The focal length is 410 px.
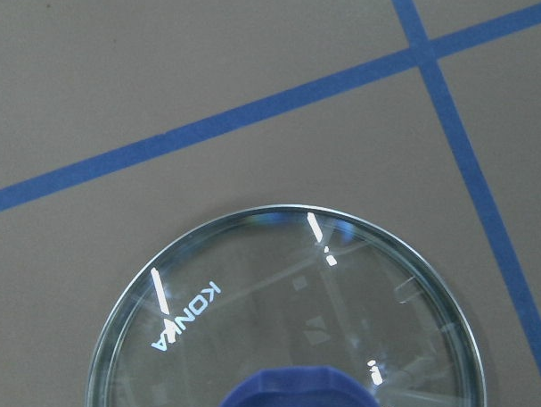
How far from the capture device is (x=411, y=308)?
19.2 cm

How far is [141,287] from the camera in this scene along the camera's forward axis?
19.0 cm

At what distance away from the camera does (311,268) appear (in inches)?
7.59

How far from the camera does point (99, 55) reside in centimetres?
20.1

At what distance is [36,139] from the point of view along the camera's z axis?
197 millimetres

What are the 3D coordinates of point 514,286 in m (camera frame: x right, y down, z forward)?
(0.117, 0.040, 0.197)

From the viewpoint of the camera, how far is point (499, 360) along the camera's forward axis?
19.3 centimetres

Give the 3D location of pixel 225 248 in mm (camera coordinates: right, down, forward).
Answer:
(-21, 21, 192)

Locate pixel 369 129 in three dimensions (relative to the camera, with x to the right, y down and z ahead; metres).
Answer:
(0.048, -0.036, 0.202)

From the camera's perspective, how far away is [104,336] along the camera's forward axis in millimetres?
187

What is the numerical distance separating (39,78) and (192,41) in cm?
7.6

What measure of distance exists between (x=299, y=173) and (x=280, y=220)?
2.4cm

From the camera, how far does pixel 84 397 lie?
0.614 ft

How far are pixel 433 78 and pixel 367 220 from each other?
78 mm

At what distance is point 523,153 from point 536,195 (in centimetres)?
2.2

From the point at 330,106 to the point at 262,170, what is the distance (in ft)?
0.150

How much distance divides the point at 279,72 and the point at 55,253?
13.6 centimetres

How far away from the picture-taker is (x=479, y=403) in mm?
188
